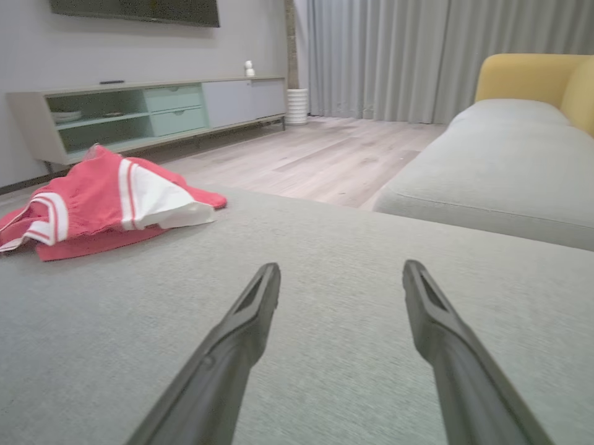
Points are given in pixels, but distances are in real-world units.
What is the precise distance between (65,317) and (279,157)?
2110 millimetres

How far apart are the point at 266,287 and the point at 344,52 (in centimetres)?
420.3

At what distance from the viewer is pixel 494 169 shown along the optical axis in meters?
0.629

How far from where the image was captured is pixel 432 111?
3.432 metres

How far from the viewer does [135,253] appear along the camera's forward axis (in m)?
0.373

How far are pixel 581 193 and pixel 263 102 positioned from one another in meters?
2.800

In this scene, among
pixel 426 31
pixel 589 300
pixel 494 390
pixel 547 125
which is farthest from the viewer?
pixel 426 31

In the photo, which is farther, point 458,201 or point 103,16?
point 103,16

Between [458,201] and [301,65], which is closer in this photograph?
[458,201]

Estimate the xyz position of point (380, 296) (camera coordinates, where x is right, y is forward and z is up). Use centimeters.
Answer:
(7.1, 25.3, -6.4)

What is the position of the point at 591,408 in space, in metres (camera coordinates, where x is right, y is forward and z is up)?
(0.174, 0.147, -0.110)

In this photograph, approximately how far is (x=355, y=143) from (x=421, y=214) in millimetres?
2191

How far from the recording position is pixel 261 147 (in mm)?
2662

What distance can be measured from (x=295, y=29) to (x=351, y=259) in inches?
149.48

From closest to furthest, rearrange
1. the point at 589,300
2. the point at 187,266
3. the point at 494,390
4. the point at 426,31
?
the point at 494,390 < the point at 589,300 < the point at 187,266 < the point at 426,31

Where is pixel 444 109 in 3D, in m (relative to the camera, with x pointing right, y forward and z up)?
(1.655, 3.349, 1.283)

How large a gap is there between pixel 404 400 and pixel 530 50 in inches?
149.27

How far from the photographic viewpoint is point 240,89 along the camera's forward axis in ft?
8.870

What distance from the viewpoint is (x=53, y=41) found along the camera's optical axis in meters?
1.976

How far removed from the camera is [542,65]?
81.85 inches

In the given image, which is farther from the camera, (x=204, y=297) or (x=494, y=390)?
(x=204, y=297)

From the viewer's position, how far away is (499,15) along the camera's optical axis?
9.150 ft

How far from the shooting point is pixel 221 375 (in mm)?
70
